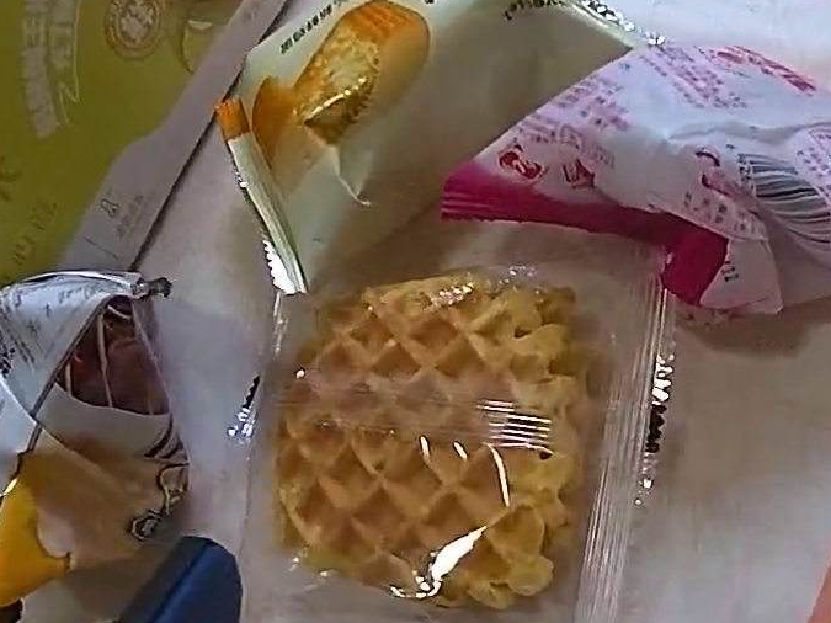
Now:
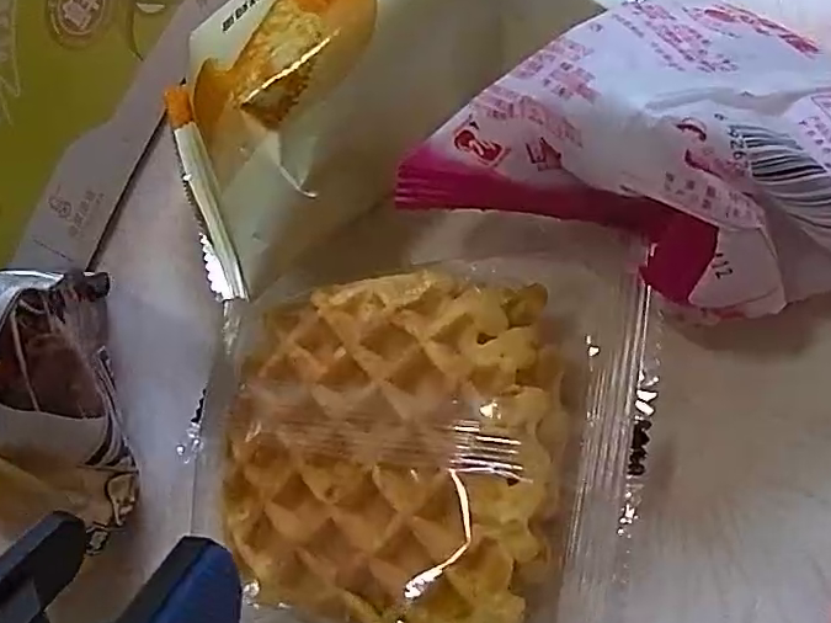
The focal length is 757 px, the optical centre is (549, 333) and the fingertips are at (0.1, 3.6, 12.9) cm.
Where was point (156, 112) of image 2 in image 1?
[202, 121]
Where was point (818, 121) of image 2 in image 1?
[813, 151]
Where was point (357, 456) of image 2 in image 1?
[406, 433]
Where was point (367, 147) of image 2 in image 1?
[417, 162]
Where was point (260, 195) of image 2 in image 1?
[320, 202]
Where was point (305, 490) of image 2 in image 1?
[357, 464]
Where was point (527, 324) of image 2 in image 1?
[558, 321]
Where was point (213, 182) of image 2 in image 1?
[273, 190]
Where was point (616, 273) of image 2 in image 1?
[636, 280]
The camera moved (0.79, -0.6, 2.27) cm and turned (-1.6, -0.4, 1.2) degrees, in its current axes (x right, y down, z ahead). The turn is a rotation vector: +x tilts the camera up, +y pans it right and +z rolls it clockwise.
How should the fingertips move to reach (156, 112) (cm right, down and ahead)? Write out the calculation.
Same point in image 1: (202, 121)
Lens distortion: too large to triangulate
Depth ≈ 23.9 cm
Right of the camera ≈ -14.2 cm
Down from the camera ≈ -8.0 cm
From the fingertips = (right, down, depth) − fingertips = (-14.2, -8.0, 23.9) − (0.1, 3.6, 12.9) = (-14.3, -11.6, 11.0) cm
Between the fingers? no
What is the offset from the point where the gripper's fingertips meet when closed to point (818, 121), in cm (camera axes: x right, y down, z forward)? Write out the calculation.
Same point in image 1: (813, 151)
Lens distortion: too large to triangulate
Depth ≈ 12.6 cm
Right of the camera ≈ 4.8 cm
Down from the camera ≈ -3.8 cm
From the fingertips = (right, down, depth) − fingertips = (4.8, -3.8, 12.6) − (0.1, 3.6, 12.9) = (4.7, -7.4, -0.3) cm
Between the fingers? no
